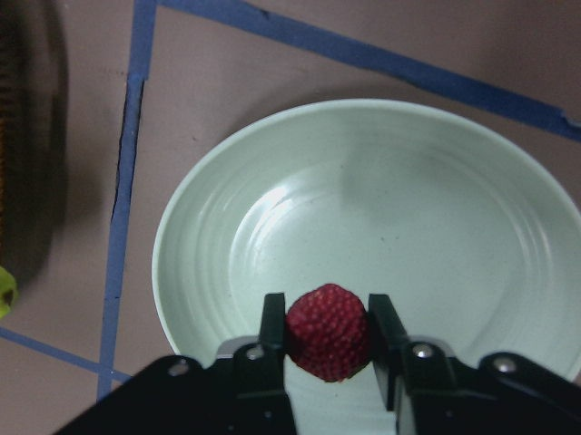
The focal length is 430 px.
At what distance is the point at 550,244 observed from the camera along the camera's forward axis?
17.2 cm

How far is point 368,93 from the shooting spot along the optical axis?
0.17m

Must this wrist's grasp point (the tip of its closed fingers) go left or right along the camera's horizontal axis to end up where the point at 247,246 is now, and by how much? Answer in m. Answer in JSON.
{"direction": "left", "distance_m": 0.036}

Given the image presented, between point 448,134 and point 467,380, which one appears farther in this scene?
point 448,134

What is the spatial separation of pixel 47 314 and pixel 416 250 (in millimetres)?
230

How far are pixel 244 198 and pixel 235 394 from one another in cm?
11.1

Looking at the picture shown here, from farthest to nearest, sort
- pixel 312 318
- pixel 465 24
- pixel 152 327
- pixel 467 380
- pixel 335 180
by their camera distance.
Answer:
1. pixel 152 327
2. pixel 335 180
3. pixel 465 24
4. pixel 312 318
5. pixel 467 380

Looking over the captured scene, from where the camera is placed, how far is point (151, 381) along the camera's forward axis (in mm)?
100

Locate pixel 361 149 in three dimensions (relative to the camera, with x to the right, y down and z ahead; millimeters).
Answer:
(26, -27, 174)

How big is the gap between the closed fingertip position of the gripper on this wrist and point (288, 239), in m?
0.05

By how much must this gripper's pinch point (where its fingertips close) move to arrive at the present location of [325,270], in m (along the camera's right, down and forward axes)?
(0.002, -0.012, 0.048)

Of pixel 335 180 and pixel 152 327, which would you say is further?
pixel 152 327

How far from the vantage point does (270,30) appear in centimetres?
17.1

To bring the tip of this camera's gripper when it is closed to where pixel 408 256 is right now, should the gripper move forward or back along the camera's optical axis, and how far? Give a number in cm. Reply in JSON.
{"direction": "forward", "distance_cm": 3.8}

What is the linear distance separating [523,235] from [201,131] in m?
0.15

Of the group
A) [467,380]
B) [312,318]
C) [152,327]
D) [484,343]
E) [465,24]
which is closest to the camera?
[467,380]

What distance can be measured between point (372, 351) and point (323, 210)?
71mm

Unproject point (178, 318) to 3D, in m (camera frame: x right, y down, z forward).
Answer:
(-0.061, 0.052, 0.216)

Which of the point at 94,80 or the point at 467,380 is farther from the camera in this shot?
the point at 94,80

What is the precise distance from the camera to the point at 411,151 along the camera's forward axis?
17.0 cm

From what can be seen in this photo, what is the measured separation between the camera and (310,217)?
0.20 metres

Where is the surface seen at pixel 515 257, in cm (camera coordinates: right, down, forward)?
(9.4, 1.8, 18.4)

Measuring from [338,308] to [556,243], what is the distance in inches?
3.88

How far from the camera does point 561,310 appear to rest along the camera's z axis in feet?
0.60

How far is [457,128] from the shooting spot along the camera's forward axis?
0.507 ft

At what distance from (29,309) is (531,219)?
0.29 metres

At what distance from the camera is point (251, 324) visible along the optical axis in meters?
0.23
